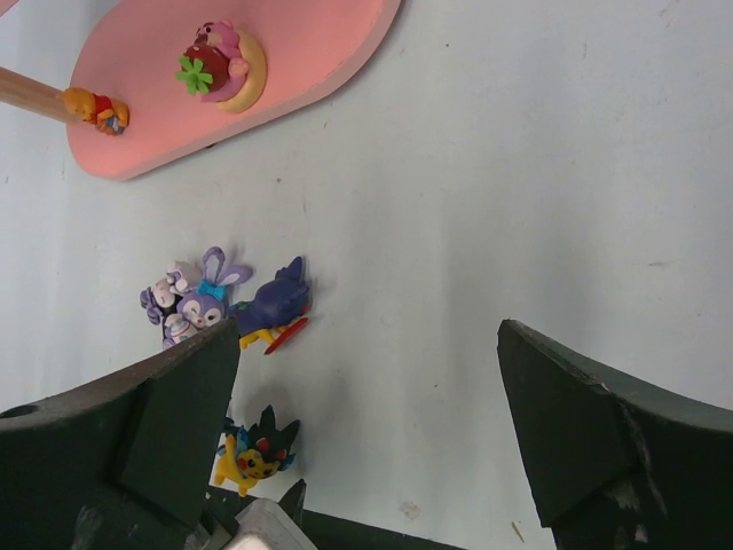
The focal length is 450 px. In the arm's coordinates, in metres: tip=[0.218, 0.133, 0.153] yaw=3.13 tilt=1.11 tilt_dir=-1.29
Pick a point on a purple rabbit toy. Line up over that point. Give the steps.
Purple rabbit toy: at (202, 306)
Where the gripper would land: (488, 334)
Offset right in the picture: about -0.215 m
Offset up in the picture: about 0.024 m
Picture right, in the arm's axes = (cos(yaw), sin(yaw)) = (cos(3.13), sin(3.13)) = (-1.000, 0.012)
Picture up, in the arm's axes = (-sin(yaw), cos(yaw)) = (-0.012, -1.000)
Move = offset right * picture right + offset up * picture up = -0.215 * (-1.000, 0.012) + 0.024 * (-0.012, -1.000) = (0.215, -0.027) m
New position = tip + move = (0.218, 0.133) + (0.215, -0.027) = (0.433, 0.106) m
Distance to move = sqrt(0.215^2 + (-0.027)^2) = 0.217 m
Already lined up (within 0.02 m)? 0.217 >= 0.02, so no
